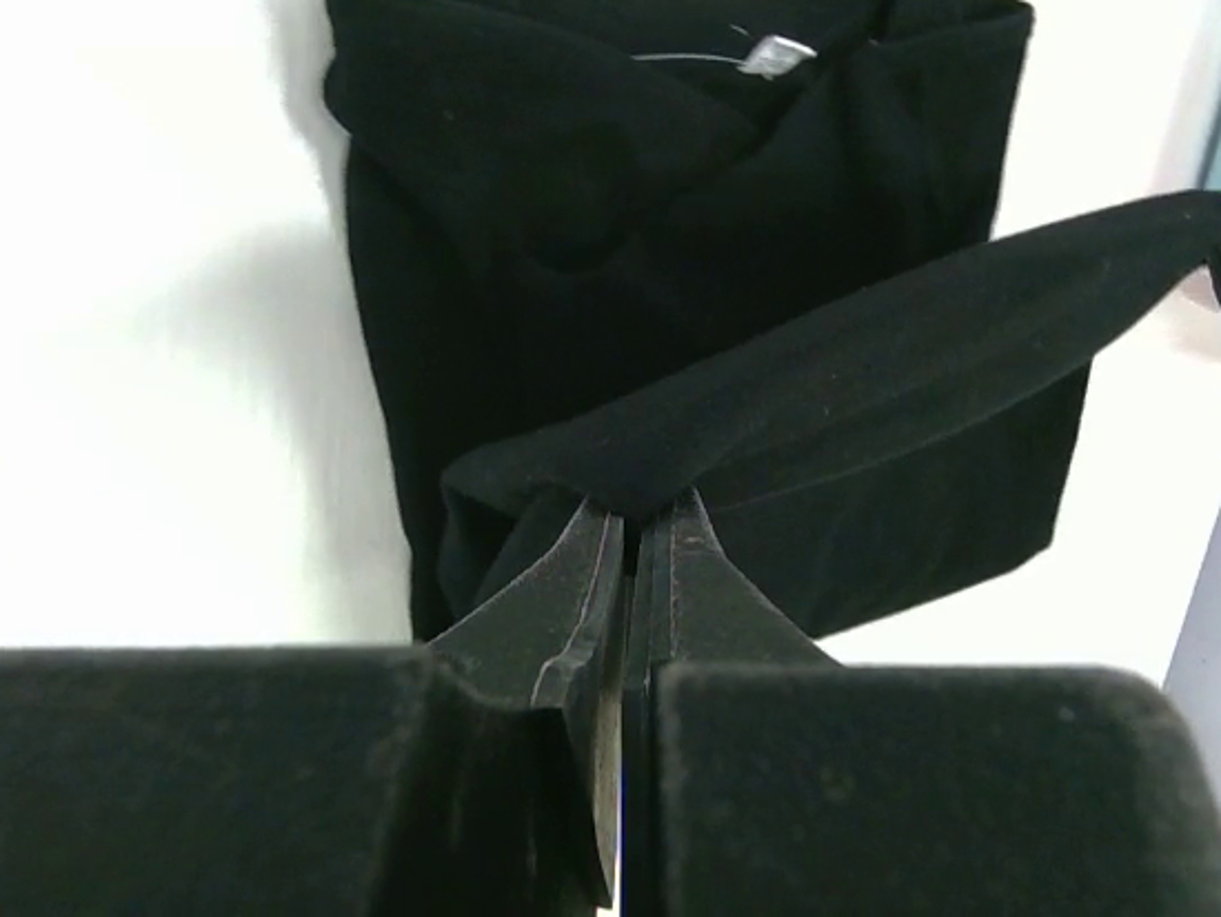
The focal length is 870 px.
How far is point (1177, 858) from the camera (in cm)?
3.0
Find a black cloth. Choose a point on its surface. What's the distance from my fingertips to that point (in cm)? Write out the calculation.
Where the fingertips would meet: pixel (647, 504), depth ≈ 14.9 cm
Black cloth: pixel (651, 271), depth ≈ 27.1 cm
Forward = object depth - fingertip depth = 27.1 - 14.9 = 12.2 cm
Right of the fingertips ≈ -0.4 cm
Down from the fingertips ≈ -5.7 cm
Straight-line distance = √(forward² + right² + down²) = √(12.2² + (-0.4)² + (-5.7)²) = 13.5 cm
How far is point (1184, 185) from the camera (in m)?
0.482
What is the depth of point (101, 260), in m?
0.194
